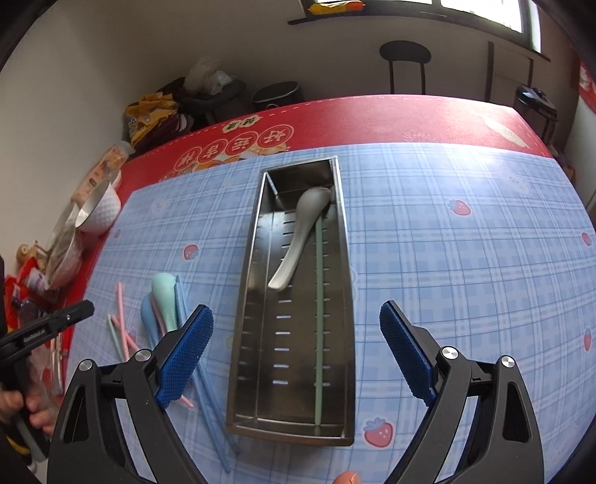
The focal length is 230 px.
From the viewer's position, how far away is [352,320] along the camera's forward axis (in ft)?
0.51

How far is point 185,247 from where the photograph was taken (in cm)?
30.3

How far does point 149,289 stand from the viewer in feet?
0.93

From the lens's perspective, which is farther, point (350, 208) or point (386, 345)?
point (350, 208)

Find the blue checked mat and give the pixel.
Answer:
(447, 279)

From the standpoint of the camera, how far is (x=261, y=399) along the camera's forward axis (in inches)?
6.86

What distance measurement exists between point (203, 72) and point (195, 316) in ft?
3.68

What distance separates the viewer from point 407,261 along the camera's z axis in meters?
0.21

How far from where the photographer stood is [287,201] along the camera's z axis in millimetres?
291

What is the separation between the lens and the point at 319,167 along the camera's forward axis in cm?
26.7

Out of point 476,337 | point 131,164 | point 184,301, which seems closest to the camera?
point 476,337

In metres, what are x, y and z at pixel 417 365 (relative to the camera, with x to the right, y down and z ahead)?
(0.046, 0.044, 0.069)

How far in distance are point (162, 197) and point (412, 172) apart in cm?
44.3

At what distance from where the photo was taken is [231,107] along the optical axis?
3.612 ft

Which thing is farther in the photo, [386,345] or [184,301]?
[184,301]

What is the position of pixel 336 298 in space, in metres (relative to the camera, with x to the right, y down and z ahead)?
(0.039, 0.047, 0.206)

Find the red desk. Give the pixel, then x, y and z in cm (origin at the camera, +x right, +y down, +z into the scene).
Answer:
(373,115), at (14.6, -24.3, 35.8)

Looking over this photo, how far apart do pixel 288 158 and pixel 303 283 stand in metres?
0.21

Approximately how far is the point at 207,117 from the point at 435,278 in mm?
1143
